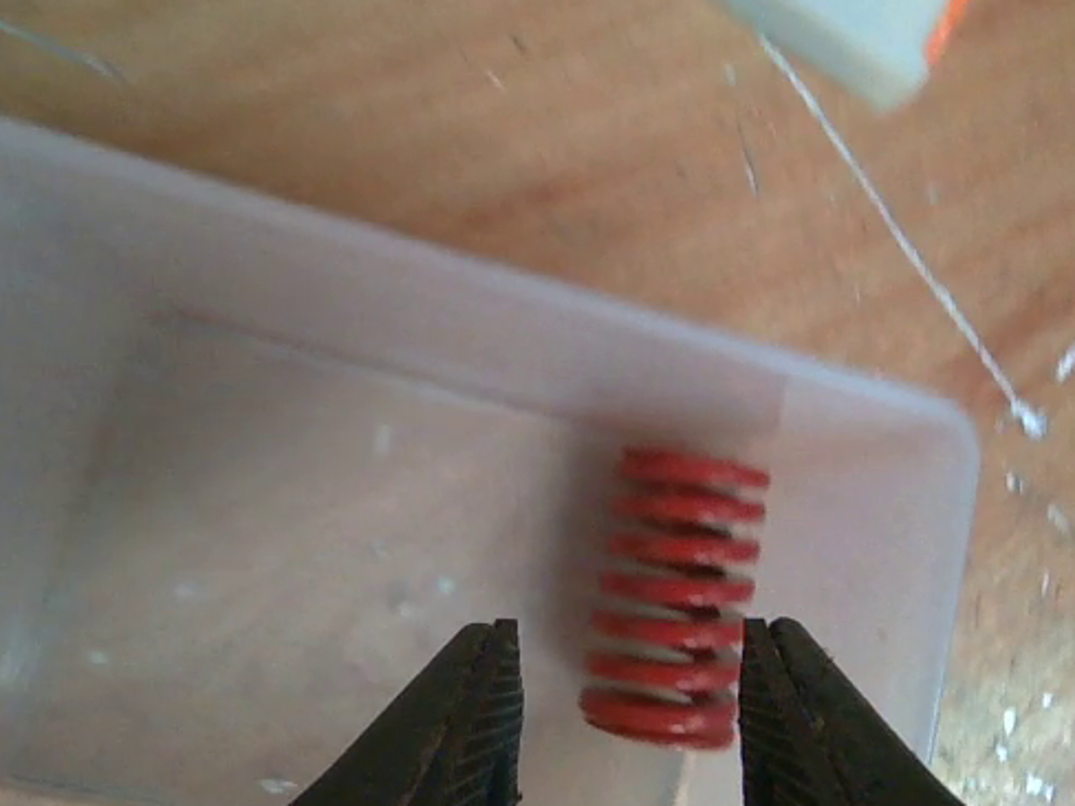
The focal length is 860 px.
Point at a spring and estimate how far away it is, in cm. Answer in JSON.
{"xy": [661, 666], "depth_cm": 15.2}
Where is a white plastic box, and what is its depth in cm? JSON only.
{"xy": [236, 443], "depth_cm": 16.7}
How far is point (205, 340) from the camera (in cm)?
17.0
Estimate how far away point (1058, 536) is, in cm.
20.6
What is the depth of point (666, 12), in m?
0.203
